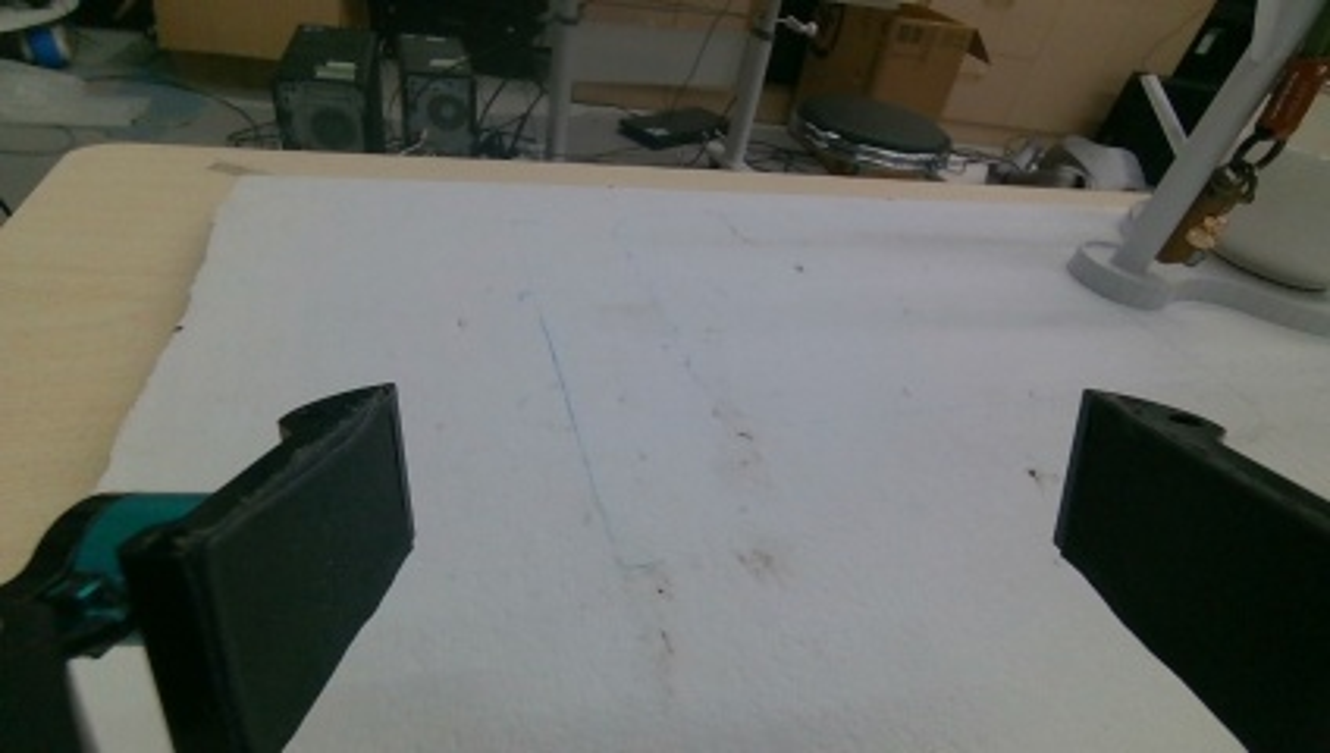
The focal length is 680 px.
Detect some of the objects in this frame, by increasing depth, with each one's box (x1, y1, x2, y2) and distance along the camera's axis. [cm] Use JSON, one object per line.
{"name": "grey metal stand", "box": [1070, 0, 1330, 336], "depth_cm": 41.0}
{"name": "round black stool", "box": [790, 94, 950, 179], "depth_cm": 124.2}
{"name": "black computer speaker", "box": [273, 25, 386, 154], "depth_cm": 128.9}
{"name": "black computer speaker", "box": [398, 35, 477, 157], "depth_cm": 147.6}
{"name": "grey metal stand", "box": [546, 0, 580, 160], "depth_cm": 179.6}
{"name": "grey metal stand", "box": [718, 0, 781, 169], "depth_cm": 195.7}
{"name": "cardboard box", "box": [794, 3, 988, 119], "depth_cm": 209.0}

